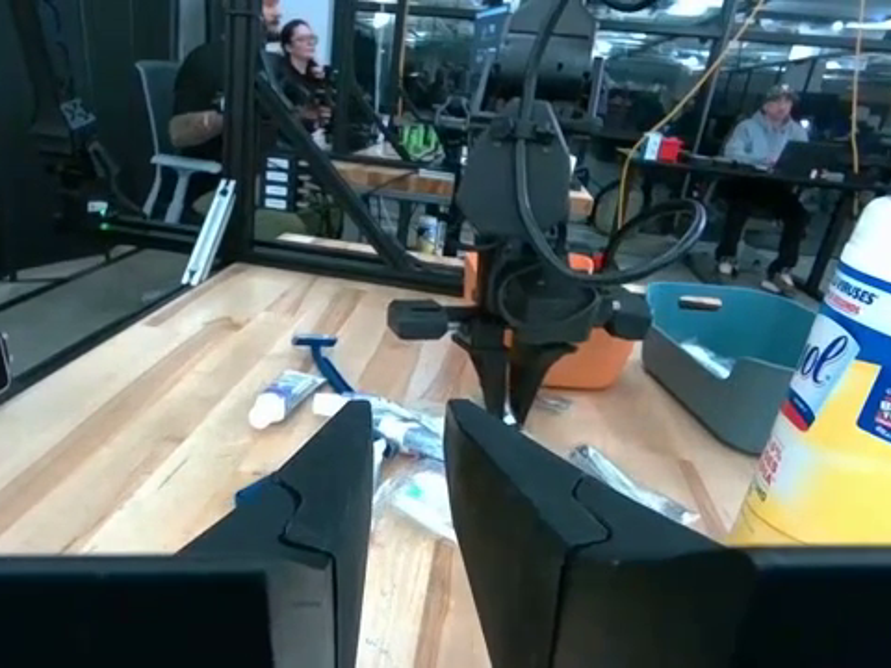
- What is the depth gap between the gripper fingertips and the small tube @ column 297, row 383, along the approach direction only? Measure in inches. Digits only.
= 13.0
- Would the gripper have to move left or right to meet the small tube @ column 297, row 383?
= left
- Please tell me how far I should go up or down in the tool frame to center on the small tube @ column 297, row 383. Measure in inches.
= 5.7 down
